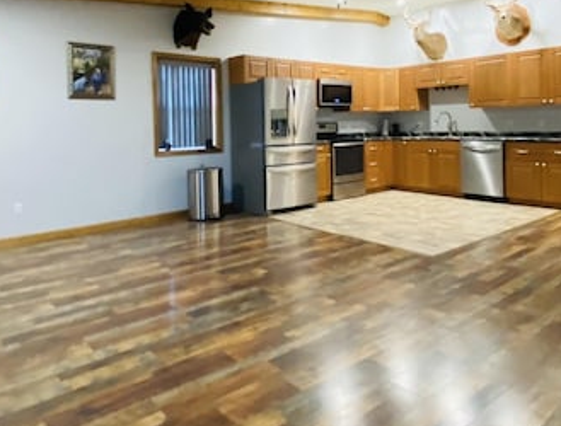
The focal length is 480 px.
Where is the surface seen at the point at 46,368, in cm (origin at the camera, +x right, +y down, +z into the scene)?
(-122, 79, 259)

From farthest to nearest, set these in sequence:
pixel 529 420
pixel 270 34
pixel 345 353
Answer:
pixel 270 34, pixel 345 353, pixel 529 420

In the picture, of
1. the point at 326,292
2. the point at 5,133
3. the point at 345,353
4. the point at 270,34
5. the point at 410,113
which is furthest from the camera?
the point at 410,113

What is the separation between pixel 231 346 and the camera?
2.81m

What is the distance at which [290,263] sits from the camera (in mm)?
4325

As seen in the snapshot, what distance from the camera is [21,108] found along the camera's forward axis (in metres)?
5.03

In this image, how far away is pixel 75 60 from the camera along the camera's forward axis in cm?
529

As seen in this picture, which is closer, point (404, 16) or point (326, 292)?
point (326, 292)

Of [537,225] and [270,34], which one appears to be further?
[270,34]

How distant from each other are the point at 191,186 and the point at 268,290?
287 centimetres

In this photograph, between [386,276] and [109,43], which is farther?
[109,43]

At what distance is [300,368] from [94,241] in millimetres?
3482

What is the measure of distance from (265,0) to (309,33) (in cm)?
118

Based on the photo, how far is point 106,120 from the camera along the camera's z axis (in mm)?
5634

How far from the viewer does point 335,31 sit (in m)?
7.82

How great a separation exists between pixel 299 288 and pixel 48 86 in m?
3.69

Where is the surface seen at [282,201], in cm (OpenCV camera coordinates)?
(1, -18, 659)

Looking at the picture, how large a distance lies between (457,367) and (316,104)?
5054mm

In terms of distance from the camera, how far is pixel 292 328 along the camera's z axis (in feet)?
9.95

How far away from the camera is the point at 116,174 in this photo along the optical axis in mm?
5798

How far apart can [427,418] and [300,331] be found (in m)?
0.96

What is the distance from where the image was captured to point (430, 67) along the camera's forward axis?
7.73 metres

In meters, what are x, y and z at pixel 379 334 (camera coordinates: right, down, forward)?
(0.55, 0.67, 2.92)
